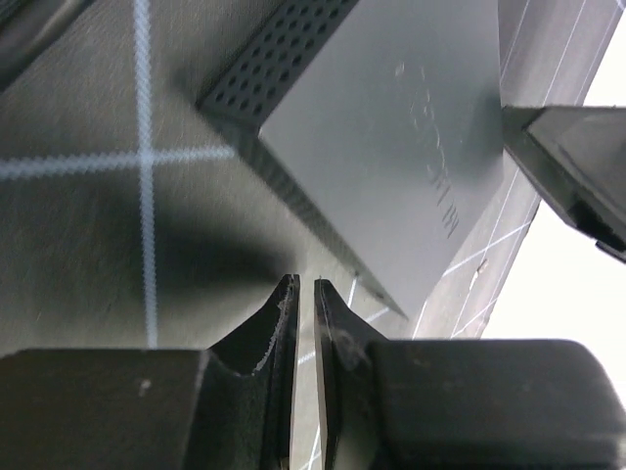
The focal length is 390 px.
1. distance camera the surface at x=230, y=30
Write numbers in words.
four inches
2. Estimate the distance between the camera and the surface at x=23, y=446. Write numbers in words.
one inch
3. Measure the surface at x=230, y=30 to the surface at x=22, y=295, straight line. Write numbers in words.
three inches
4. Distance of the surface at x=22, y=295 from the lens? Write numbers in words.
three inches
5. In this image, which is closer: the surface at x=33, y=327 or the surface at x=566, y=56?
the surface at x=33, y=327
